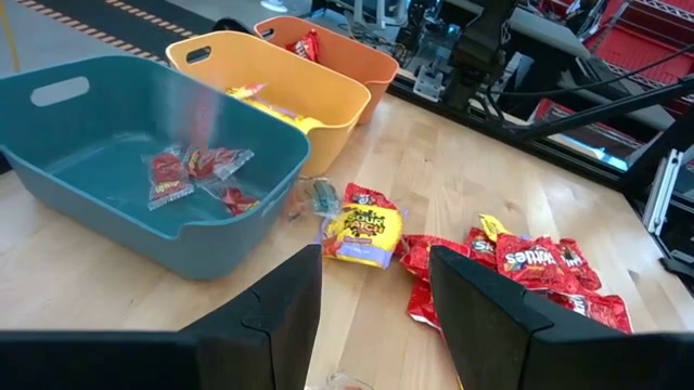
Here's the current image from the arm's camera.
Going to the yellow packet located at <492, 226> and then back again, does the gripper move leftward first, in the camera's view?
no

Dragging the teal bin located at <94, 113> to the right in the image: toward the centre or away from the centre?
toward the centre

